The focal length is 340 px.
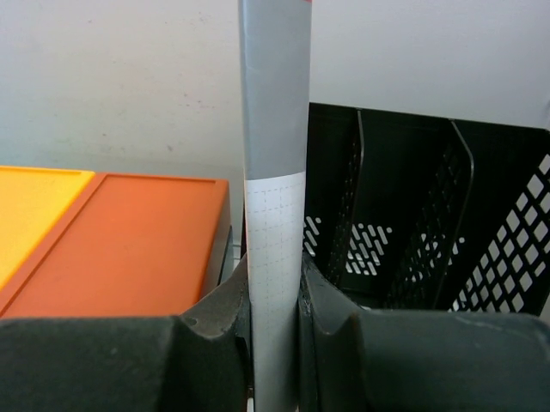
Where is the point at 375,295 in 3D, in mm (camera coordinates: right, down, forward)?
(122, 111, 429)

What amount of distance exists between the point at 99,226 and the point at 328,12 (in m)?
0.335

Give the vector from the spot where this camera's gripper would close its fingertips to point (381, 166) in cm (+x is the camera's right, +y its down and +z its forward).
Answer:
(10.3, -6.4, 18.4)

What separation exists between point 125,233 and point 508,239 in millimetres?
374

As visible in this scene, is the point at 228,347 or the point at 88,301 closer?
the point at 228,347

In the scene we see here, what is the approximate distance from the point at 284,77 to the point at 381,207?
30.5cm

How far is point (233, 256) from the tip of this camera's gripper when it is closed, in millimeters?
321

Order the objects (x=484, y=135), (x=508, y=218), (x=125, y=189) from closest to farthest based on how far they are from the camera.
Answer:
(x=484, y=135)
(x=508, y=218)
(x=125, y=189)

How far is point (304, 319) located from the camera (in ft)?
0.284

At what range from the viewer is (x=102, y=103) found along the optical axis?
1.533 feet

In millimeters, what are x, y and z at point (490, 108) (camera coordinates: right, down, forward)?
(260, -123, 411)

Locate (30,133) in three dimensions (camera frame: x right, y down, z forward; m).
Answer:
(-0.381, -0.115, 0.512)

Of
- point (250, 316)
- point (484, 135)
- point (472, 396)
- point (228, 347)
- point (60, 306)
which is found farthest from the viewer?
point (484, 135)

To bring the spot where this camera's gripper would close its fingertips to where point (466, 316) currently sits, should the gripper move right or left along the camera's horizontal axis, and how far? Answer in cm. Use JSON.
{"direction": "right", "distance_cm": 2.1}

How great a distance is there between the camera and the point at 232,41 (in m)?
0.400

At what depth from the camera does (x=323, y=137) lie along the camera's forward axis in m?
0.317

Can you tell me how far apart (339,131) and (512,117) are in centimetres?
25.9

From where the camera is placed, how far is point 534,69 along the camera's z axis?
1.249 ft

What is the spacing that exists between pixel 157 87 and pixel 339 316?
0.445 m

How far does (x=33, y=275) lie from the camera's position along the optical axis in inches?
11.49

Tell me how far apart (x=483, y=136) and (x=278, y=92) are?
293mm

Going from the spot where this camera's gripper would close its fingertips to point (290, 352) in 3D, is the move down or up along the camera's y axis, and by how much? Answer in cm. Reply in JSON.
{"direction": "down", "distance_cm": 2.0}

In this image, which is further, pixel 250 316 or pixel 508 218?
pixel 508 218

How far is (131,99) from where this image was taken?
1.508 feet

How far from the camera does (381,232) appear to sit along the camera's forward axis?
375mm

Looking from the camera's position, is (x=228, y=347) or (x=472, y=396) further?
(x=228, y=347)

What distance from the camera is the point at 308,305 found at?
89mm
